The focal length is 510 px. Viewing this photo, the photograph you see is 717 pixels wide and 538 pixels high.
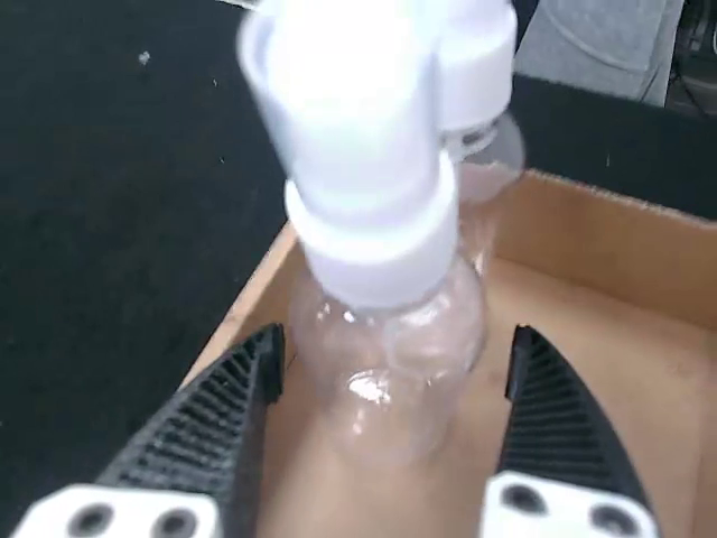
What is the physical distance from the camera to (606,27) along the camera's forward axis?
13.49 inches

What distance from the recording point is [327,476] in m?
0.173

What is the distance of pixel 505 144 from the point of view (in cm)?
11.8

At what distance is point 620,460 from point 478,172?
0.066m

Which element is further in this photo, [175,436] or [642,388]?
[642,388]

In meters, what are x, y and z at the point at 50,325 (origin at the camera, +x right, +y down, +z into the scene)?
(-0.125, 0.026, 0.213)

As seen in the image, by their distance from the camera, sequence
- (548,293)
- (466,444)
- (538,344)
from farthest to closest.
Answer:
1. (548,293)
2. (466,444)
3. (538,344)

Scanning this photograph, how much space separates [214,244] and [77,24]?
0.191 m

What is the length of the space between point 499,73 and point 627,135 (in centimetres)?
16.8

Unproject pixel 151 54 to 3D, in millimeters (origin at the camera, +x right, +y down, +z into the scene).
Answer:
(-113, -119, 291)

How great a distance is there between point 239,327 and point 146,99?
0.611 feet

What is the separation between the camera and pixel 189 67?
283 mm

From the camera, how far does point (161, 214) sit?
23.7cm

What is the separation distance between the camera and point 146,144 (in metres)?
0.259

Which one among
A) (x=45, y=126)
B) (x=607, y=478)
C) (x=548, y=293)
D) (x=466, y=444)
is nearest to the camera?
(x=607, y=478)

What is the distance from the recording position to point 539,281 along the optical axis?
201 mm

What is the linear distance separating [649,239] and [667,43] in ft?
0.838

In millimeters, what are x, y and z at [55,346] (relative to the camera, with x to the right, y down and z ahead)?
(-120, 34, 208)

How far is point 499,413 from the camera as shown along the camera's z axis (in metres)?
0.179

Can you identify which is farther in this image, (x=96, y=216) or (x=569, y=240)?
(x=96, y=216)

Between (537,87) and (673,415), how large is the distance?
16.1cm

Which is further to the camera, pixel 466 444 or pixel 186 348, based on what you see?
pixel 186 348

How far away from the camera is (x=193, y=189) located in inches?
9.53
